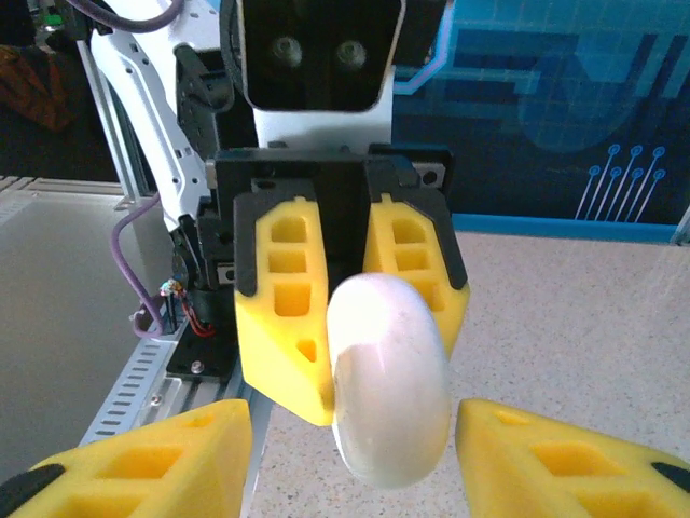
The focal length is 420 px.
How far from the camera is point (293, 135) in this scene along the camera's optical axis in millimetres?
161

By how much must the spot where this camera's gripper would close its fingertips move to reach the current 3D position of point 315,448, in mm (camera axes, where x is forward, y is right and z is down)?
(304, -31, 140)

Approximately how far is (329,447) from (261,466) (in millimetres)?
64

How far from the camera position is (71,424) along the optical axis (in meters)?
0.41

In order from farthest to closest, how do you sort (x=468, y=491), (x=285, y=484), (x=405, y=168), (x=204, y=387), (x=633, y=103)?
(x=633, y=103), (x=204, y=387), (x=285, y=484), (x=405, y=168), (x=468, y=491)

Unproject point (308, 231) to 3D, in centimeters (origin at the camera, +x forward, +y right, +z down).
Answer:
(12.5, -1.1, -0.9)

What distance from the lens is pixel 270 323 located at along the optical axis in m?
0.11

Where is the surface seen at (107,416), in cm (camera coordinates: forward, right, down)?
(41.6, -23.8, 15.2)

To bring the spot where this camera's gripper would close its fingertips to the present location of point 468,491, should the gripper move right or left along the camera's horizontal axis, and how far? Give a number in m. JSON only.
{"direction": "right", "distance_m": 0.024}

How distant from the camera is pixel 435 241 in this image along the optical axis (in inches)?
5.14

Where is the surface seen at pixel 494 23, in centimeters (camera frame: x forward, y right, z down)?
(60.3, 21.3, -34.6)

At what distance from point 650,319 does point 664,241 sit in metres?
0.30

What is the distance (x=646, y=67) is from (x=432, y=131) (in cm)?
32.2

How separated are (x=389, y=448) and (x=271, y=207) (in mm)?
77

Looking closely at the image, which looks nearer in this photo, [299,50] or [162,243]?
[299,50]

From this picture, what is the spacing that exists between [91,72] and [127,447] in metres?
0.72

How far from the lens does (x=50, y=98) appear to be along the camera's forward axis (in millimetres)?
1875

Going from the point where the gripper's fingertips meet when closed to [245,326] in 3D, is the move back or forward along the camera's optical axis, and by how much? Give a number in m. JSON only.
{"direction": "forward", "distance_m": 0.019}

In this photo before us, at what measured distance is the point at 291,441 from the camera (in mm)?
401

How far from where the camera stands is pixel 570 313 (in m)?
0.56

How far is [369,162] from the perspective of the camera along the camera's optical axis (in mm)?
150

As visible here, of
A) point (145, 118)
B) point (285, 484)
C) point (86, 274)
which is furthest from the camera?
point (86, 274)

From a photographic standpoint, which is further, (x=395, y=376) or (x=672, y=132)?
(x=672, y=132)

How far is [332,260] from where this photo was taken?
17.2cm

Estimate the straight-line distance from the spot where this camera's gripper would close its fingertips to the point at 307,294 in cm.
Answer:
3.8

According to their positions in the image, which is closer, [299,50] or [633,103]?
[299,50]

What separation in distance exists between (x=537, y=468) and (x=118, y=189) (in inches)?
34.41
